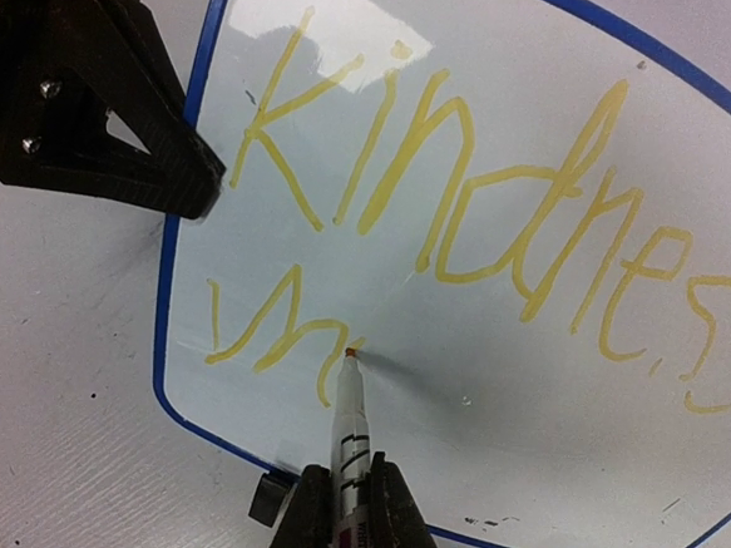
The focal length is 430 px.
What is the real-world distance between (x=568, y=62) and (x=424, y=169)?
4.8cm

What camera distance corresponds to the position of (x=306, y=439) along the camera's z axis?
168 millimetres

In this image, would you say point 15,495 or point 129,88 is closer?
point 129,88

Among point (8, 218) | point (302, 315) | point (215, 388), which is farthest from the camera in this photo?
point (8, 218)

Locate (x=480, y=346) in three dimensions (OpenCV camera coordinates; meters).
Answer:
(0.036, 0.023, 0.131)

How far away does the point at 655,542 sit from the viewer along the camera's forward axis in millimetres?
159

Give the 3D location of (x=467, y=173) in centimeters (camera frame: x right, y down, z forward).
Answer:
(2.7, -2.6, 11.0)

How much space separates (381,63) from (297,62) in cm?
2.3

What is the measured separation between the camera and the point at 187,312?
5.96 inches

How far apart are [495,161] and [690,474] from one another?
16.0 centimetres

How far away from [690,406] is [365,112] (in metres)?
0.151

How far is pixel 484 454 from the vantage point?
152 mm

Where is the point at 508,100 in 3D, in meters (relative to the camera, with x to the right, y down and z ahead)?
(0.036, -0.043, 0.099)

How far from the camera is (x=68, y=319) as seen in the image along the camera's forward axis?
0.218 metres

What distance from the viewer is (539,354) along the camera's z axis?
0.420 ft

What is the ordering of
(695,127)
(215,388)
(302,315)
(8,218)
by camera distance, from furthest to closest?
1. (8,218)
2. (215,388)
3. (302,315)
4. (695,127)

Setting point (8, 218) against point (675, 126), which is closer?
point (675, 126)

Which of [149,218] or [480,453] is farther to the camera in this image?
[149,218]

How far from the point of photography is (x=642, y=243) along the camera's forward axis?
0.106 meters

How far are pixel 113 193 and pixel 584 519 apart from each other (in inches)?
9.11

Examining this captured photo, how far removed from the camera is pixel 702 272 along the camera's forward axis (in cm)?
10.4

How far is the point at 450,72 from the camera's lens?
99 millimetres

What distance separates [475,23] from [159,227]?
0.776 ft
